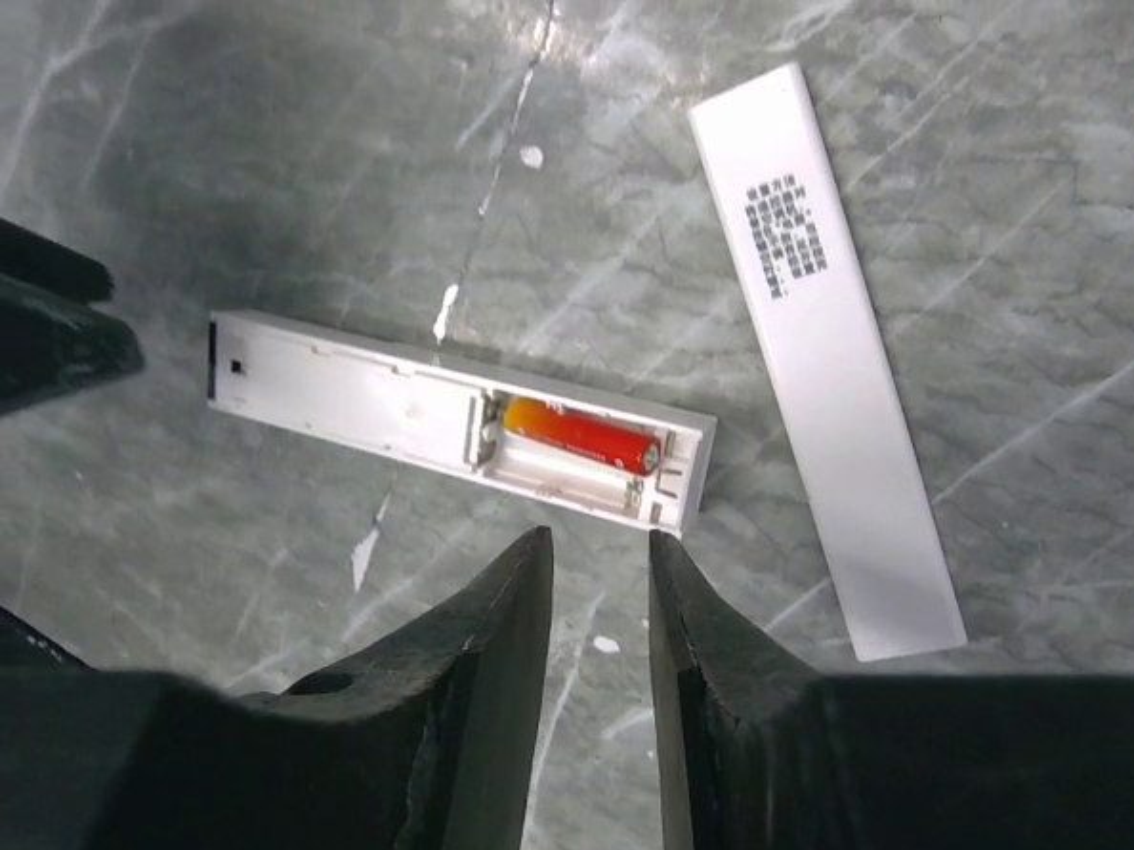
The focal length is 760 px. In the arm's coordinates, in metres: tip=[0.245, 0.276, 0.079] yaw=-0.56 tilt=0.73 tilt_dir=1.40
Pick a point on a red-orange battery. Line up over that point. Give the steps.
Red-orange battery: at (583, 434)
Going straight down, the gripper lands at: (665, 491)
Error right in the image ≈ -0.018 m
Error up in the image ≈ 0.014 m
Image right, in the arm's axes = (cos(yaw), sin(yaw)) = (cos(-0.56), sin(-0.56)) = (0.847, -0.531)
Image up, in the arm's axes = (-sin(yaw), cos(yaw)) = (0.531, 0.847)
Move = error right * image right + error up * image up = -0.018 * (0.847, -0.531) + 0.014 * (0.531, 0.847) = (-0.008, 0.021) m
New position = tip + move = (0.245, 0.276) + (-0.008, 0.021) = (0.237, 0.297) m
Length of the move = sqrt((-0.008)^2 + 0.021^2) = 0.022 m
Lined up before the move (within 0.02 m)? 0.022 >= 0.02, so no
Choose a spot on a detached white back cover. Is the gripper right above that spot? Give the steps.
Detached white back cover: at (756, 132)
Going straight down, the gripper lands at: (665, 491)
Error right in the image ≈ 0.019 m
Error up in the image ≈ 0.086 m
Image right, in the arm's axes = (cos(yaw), sin(yaw)) = (cos(-0.56), sin(-0.56)) = (0.847, -0.531)
Image up, in the arm's axes = (-sin(yaw), cos(yaw)) = (0.531, 0.847)
Move = error right * image right + error up * image up = 0.019 * (0.847, -0.531) + 0.086 * (0.531, 0.847) = (0.062, 0.063) m
New position = tip + move = (0.245, 0.276) + (0.062, 0.063) = (0.307, 0.339) m
Length of the move = sqrt(0.062^2 + 0.063^2) = 0.088 m
Lined up (within 0.02 m)? 0.088 >= 0.02, so no
